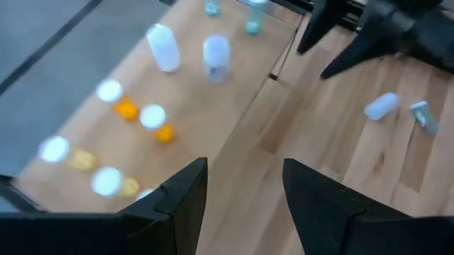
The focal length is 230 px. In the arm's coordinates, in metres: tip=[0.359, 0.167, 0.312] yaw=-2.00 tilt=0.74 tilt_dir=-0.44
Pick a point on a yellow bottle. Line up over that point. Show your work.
Yellow bottle: pixel (153, 120)
Spot straight below the gripper: (233, 210)
Gap right in the picture ≈ -0.087 m
Gap up in the picture ≈ 0.075 m
Picture right, in the arm's axes = (cos(yaw), sin(yaw)) = (cos(-2.00), sin(-2.00)) = (-0.416, -0.909)
Picture up, in the arm's axes = (-sin(yaw), cos(yaw)) = (0.909, -0.416)
Move = gap right × picture right + gap up × picture up = -0.087 × (-0.416, -0.909) + 0.075 × (0.909, -0.416) = (0.104, 0.048) m
Target = tip + move = (0.359, 0.167) + (0.104, 0.048) = (0.463, 0.215) m
Length of the move = √(0.104² + 0.048²) = 0.115 m
Already lined up (within 0.02 m)? 0.115 ≥ 0.02, so no
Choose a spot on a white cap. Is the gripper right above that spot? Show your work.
White cap: pixel (54, 149)
Spot straight below the gripper: (233, 210)
Gap right in the picture ≈ -0.181 m
Gap up in the picture ≈ 0.044 m
Picture right, in the arm's axes = (cos(yaw), sin(yaw)) = (cos(-2.00), sin(-2.00)) = (-0.416, -0.909)
Picture up, in the arm's axes = (-sin(yaw), cos(yaw)) = (0.909, -0.416)
Move = gap right × picture right + gap up × picture up = -0.181 × (-0.416, -0.909) + 0.044 × (0.909, -0.416) = (0.115, 0.146) m
Target = tip + move = (0.359, 0.167) + (0.115, 0.146) = (0.474, 0.313) m
Length of the move = √(0.115² + 0.146²) = 0.186 m
Lined up (within 0.02 m)? 0.186 ≥ 0.02, so no
